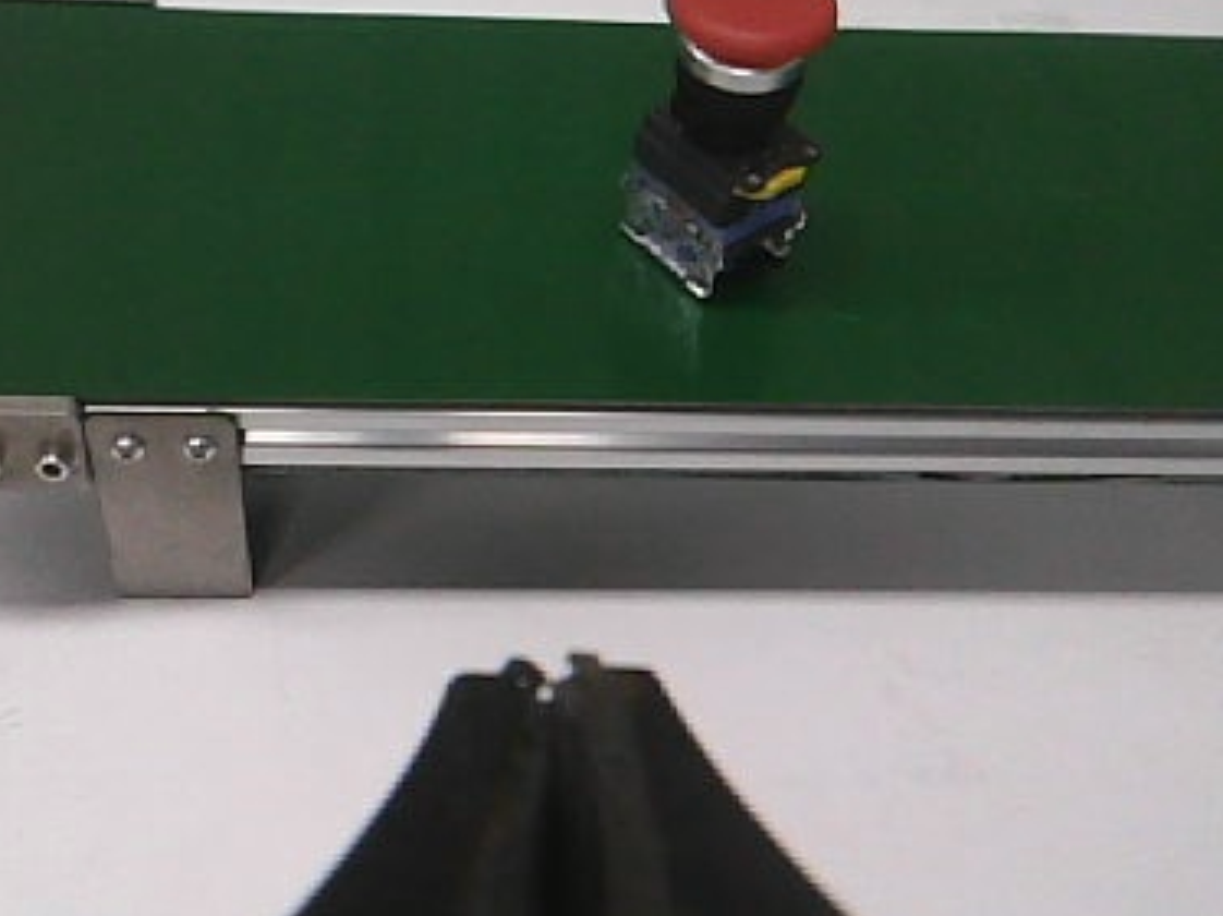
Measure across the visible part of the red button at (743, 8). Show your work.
Physical size ≈ 3.6 cm
Edge pixels: (668, 8), (835, 8)
Size in pixels = 835 - 668 = 167 px
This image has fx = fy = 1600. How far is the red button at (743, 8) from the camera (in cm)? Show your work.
Depth = focal length × physical size / size in pixels = 1600 × 3.6 / 167 = 34.5 cm
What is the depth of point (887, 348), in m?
0.382
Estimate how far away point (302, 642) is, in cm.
39.6
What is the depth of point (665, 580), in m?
0.417
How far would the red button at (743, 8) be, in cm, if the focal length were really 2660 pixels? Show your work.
Depth = focal length × physical size / size in pixels = 2660 × 3.6 / 167 = 57.3 cm
